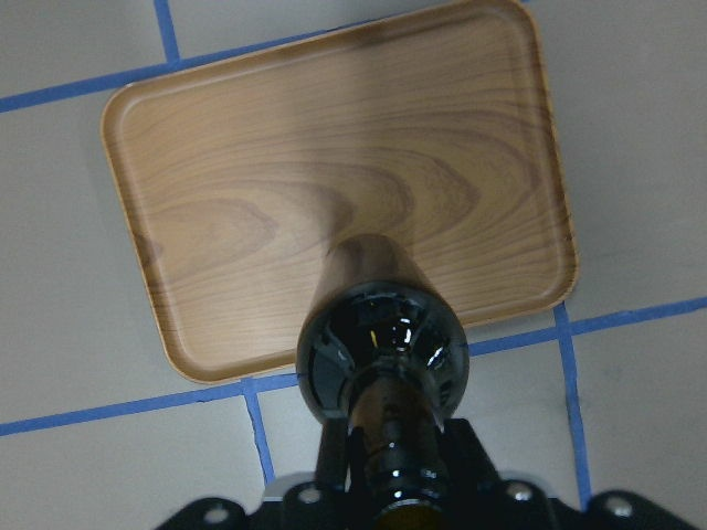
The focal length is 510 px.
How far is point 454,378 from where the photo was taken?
20.2 centimetres

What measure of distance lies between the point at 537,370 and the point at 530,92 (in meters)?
0.205

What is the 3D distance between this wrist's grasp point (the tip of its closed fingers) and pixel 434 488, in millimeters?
41

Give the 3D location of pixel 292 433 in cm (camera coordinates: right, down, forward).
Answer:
(-5.2, 13.2, 39.9)

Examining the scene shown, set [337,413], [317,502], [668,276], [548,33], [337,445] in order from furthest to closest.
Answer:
1. [668,276]
2. [548,33]
3. [337,413]
4. [337,445]
5. [317,502]

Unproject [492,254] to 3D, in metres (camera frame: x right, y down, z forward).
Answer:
(0.098, -0.007, 0.374)

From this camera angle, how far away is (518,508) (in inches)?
4.25

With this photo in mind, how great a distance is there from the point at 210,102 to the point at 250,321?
162 millimetres

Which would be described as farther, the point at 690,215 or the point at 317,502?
the point at 690,215

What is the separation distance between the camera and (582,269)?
0.378 metres

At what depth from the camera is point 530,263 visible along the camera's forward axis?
14.74 inches

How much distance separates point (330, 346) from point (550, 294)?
235 mm

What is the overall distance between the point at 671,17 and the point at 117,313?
1.482 feet

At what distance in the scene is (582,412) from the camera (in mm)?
394

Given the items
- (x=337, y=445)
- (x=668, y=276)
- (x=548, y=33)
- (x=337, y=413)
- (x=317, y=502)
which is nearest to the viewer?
(x=317, y=502)

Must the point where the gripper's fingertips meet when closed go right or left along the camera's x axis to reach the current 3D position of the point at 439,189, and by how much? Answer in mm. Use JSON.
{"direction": "right", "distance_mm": 46}

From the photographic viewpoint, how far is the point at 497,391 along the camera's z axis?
392 mm

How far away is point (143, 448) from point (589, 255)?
1.226 ft

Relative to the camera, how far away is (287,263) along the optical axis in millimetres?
378

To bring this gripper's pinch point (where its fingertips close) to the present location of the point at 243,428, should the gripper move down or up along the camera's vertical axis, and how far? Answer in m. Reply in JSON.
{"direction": "down", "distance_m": 0.071}

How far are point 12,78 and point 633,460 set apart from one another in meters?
0.547

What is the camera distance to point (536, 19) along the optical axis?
1.159 ft

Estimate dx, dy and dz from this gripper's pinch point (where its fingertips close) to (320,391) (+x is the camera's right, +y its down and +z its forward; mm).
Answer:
(-27, -9, 40)

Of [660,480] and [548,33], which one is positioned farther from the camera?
[660,480]

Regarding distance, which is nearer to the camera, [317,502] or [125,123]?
[317,502]

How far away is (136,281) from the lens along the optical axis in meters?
0.383

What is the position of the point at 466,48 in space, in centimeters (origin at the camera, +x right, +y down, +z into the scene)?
(7.5, -15.0, 35.4)
